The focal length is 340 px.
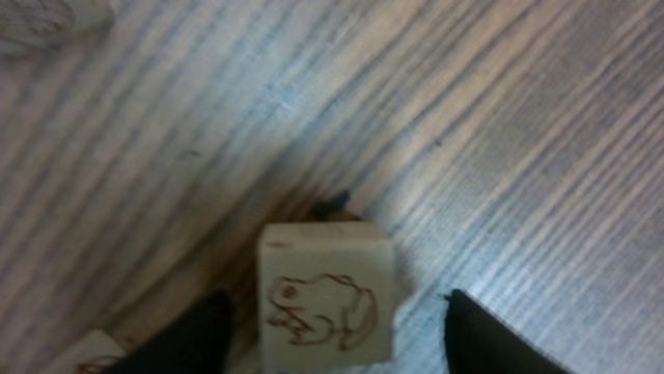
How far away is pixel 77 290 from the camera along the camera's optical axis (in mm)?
98

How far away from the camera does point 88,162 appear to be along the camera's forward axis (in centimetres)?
9.6

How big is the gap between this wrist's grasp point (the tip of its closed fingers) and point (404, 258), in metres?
0.03

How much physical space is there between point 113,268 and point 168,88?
0.181ft

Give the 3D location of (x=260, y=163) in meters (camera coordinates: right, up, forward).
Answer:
(-0.022, 0.007, 0.101)

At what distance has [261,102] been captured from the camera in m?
0.10

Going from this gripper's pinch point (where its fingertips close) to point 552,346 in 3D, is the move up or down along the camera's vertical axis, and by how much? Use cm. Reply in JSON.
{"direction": "down", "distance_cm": 2.2}

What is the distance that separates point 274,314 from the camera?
73mm

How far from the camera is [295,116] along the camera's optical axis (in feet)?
0.33

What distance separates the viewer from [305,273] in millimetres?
73

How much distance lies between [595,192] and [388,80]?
8.1 centimetres

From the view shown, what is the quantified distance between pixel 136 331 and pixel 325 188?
0.235 ft

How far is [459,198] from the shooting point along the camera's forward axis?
109mm

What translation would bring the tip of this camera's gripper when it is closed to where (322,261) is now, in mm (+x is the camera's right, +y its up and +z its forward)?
(-1, 18, -22)

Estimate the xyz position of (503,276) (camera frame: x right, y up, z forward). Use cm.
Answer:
(5.7, -3.0, 11.3)

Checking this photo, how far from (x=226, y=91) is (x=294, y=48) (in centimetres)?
2.4

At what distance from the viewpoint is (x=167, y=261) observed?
0.10 m

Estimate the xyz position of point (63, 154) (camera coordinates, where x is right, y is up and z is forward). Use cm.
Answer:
(-7.7, 1.0, 9.5)

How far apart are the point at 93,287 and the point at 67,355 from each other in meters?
0.02

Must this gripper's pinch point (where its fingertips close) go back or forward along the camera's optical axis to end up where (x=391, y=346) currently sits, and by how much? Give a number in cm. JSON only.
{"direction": "back", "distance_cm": 1.9}

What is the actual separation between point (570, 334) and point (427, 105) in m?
0.09

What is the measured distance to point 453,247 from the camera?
110 millimetres
